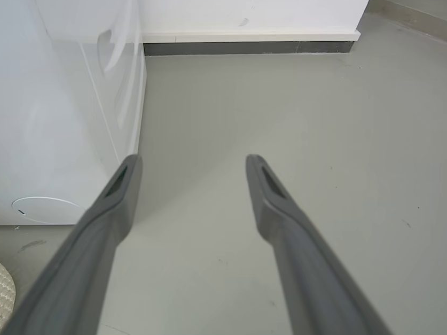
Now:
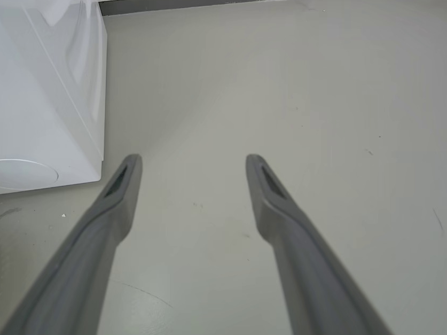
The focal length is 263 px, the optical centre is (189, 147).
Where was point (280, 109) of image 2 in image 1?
[314, 165]
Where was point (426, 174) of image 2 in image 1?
out of view
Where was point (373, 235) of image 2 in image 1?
[410, 318]
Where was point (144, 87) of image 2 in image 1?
[178, 129]
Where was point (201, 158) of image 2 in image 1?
[229, 210]
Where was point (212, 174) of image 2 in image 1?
[240, 229]
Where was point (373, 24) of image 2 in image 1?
[412, 85]
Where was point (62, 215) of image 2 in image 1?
hidden
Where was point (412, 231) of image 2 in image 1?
out of view
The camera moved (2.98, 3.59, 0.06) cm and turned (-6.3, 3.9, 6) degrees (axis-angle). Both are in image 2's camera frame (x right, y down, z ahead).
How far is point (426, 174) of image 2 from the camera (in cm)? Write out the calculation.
In image 1: out of view, so can't triangulate
Depth by eye ≈ 50.1 cm
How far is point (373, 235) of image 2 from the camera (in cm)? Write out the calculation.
In image 1: (410, 318)
Lens distortion: too large to triangulate
Depth by eye ≈ 44.2 cm
